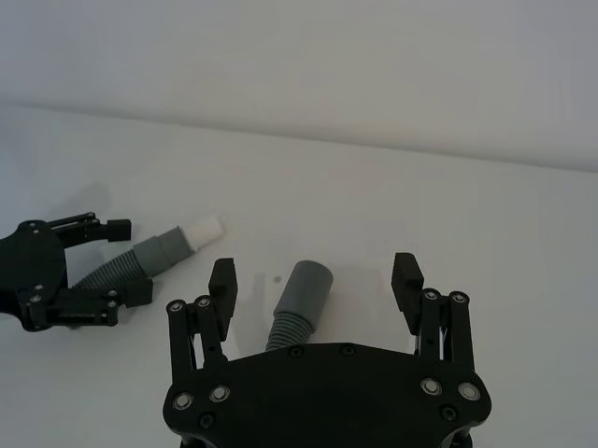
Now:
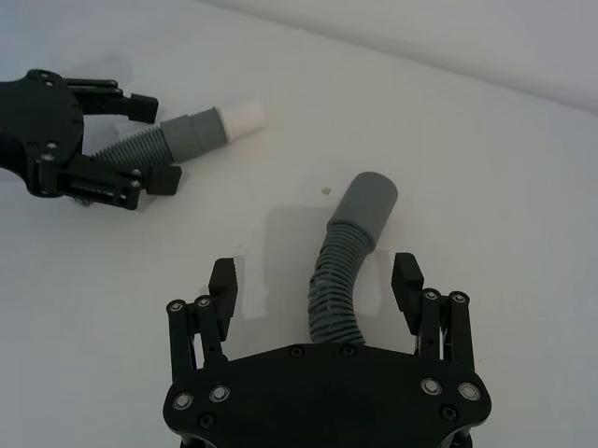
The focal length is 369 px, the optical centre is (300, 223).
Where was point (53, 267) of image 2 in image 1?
[45, 392]
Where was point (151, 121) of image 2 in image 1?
[128, 239]
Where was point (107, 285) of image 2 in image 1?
[93, 401]
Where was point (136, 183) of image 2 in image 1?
[113, 303]
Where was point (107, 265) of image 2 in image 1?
[93, 382]
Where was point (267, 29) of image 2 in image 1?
[222, 142]
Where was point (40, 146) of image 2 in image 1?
[29, 290]
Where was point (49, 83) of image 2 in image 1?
[35, 231]
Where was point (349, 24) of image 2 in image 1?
[290, 127]
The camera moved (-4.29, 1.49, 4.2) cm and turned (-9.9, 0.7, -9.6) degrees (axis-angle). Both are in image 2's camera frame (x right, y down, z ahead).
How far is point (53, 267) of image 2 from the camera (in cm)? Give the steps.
Match in image 1: (45, 392)
Lens distortion: small
With the camera's turn undone = (45, 392) rotated by (9.9, -0.7, 9.6) degrees = (33, 279)
Disparity in x = 33 - 53 = -20 px
Pixels from centre = 33 - 300 = -267 px
Depth = (focal length * move right - pixels from centre * move ahead) / disparity = (369 * (-4.29) - (-267) * 4.2) / (-20) = (-1583.01 - (-1121.4)) / (-20) = -461.61 / (-20) = 23.1 cm
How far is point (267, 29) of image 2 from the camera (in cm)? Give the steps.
Match in image 1: (222, 142)
Lens distortion: small
With the camera's turn undone = (222, 142) rotated by (9.9, -0.7, 9.6) degrees = (234, 58)
Disparity in x = 234 - 267 = -33 px
Pixels from centre = 234 - 300 = -66 px
Depth = (focal length * move right - pixels from centre * move ahead) / disparity = (369 * (-4.29) - (-66) * 4.2) / (-33) = (-1583.01 - (-277.2)) / (-33) = -1305.81 / (-33) = 39.6 cm
